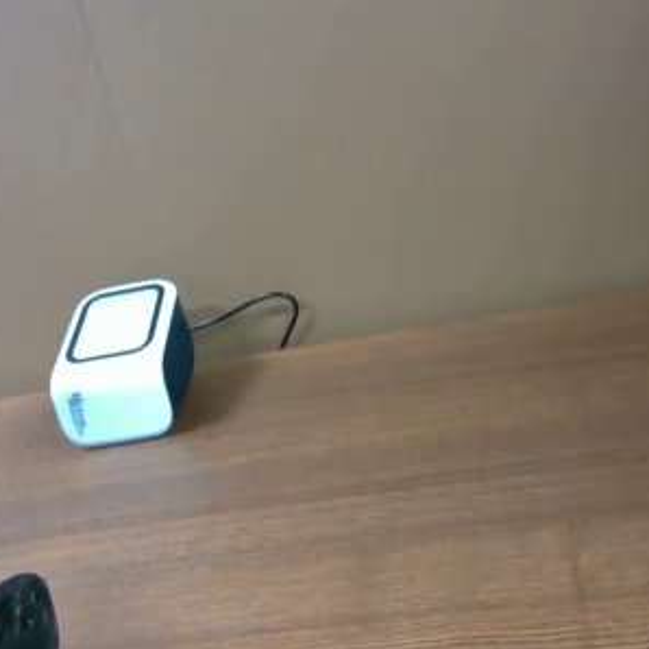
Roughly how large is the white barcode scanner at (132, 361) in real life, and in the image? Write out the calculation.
Actual size ≈ 10.7 cm
Edges: (50, 376), (191, 352)
Size in pixels = √((191 - 50)² + (376 - 352)²) = 143 px
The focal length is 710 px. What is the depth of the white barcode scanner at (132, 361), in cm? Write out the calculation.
Distance from the camera = focal length × actual size / size in pixels = 710 × 10.7 / 143 = 53.1 cm
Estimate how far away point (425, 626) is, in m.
0.328
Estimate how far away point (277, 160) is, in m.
0.586
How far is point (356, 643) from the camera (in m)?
0.327
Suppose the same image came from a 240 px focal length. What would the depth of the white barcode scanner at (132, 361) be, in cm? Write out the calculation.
Distance from the camera = focal length × actual size / size in pixels = 240 × 10.7 / 143 = 18.0 cm
